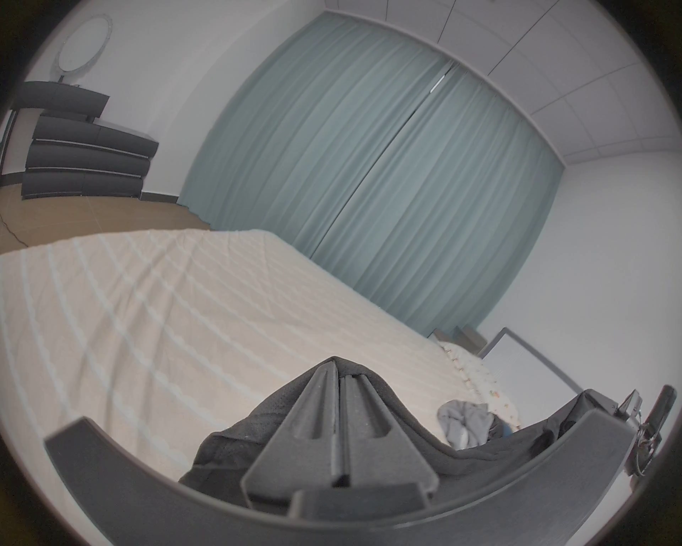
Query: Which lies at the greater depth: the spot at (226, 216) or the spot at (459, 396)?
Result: My answer is the spot at (226, 216).
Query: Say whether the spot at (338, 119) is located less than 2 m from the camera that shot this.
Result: Yes.
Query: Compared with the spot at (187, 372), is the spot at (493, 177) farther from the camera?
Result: Yes.
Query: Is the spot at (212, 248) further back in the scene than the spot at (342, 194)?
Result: No.
